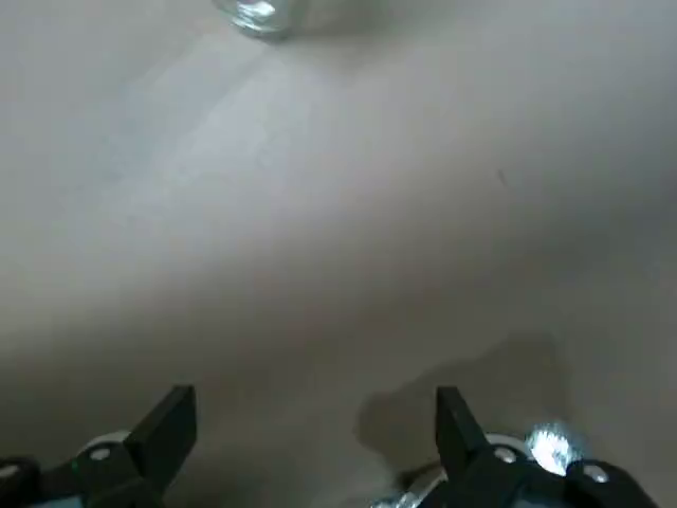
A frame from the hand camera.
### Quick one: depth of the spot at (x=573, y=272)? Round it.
11 inches

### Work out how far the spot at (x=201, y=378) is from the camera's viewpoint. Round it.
13 inches

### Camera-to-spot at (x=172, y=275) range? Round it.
13 inches

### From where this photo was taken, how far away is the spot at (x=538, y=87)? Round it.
11 inches

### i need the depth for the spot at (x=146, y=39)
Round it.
12 inches

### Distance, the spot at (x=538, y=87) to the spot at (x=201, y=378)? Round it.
13 inches

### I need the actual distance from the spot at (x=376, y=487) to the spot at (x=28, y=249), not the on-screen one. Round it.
13 inches

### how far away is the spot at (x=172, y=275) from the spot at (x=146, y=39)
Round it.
7 inches

